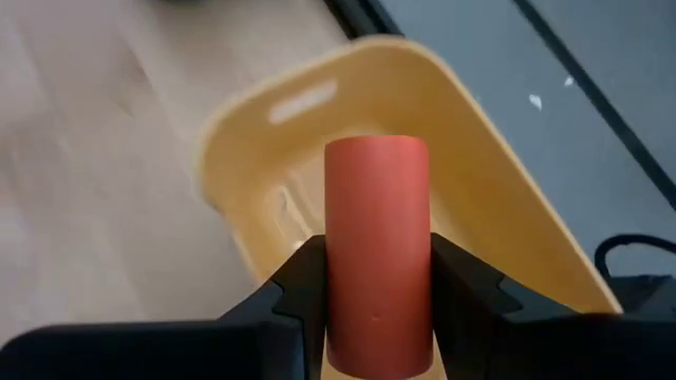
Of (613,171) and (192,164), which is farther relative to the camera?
(613,171)

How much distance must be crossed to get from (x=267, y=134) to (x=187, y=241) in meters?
0.066

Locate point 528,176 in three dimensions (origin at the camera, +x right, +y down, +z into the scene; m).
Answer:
(0.068, -0.005, 0.125)

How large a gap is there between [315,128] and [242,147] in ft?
0.126

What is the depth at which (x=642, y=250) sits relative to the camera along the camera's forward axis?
953 millimetres

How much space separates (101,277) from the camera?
154 mm

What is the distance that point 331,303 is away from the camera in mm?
86

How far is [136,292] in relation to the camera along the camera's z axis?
154 mm

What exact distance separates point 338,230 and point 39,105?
0.592ft

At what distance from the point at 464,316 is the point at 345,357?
0.029 m

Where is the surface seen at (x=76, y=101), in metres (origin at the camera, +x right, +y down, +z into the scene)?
(-0.134, -0.045, 0.173)

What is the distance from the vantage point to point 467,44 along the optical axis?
107.5cm

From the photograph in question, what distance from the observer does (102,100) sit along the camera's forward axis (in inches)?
6.88

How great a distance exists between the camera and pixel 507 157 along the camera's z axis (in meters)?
0.127

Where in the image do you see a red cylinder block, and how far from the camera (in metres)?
(377,253), 0.080 metres

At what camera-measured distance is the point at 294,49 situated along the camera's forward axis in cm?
19.6

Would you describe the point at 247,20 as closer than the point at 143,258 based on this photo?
No

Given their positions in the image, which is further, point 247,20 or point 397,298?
point 247,20
